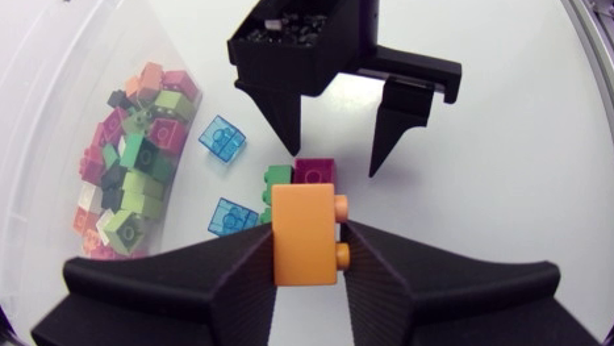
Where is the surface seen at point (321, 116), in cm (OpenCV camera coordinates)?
(1.4, -5.3, 27.5)

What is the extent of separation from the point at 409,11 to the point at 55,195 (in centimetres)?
37.8

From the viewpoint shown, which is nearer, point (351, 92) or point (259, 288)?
point (259, 288)

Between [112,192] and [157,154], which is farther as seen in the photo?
[157,154]

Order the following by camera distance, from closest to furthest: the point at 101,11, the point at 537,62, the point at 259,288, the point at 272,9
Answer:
1. the point at 259,288
2. the point at 272,9
3. the point at 101,11
4. the point at 537,62

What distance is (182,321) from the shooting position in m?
0.043

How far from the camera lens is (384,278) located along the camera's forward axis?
6.5 centimetres

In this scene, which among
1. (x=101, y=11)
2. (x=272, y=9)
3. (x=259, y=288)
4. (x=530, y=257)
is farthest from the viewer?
(x=530, y=257)

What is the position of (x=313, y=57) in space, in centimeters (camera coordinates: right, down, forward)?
(0.3, -4.6, 11.4)

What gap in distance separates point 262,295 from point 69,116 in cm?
17.1

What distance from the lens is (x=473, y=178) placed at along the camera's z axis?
0.226 metres

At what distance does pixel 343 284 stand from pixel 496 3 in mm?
364

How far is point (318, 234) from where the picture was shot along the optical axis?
0.295 ft

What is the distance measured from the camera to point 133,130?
21.7 centimetres

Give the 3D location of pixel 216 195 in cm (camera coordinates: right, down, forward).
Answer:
(-8.6, 2.2, 27.5)

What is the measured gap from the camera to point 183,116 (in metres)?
0.288

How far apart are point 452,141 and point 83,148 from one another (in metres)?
0.294

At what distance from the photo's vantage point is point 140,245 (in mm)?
239

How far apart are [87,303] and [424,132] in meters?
0.260

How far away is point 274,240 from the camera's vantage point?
9.0cm

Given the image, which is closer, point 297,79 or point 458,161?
point 297,79

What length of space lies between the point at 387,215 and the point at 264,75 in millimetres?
157

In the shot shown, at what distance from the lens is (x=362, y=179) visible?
0.249m
